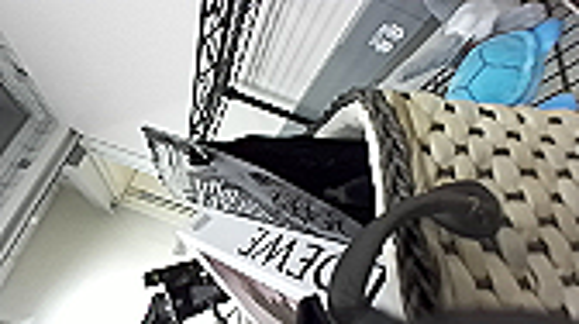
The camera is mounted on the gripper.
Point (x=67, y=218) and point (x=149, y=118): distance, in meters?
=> 1.85 m
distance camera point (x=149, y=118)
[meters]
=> 1.24 m
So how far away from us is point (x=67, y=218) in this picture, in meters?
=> 2.47 m
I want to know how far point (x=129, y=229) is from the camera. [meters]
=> 2.59 m
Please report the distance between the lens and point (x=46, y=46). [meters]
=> 0.99 m
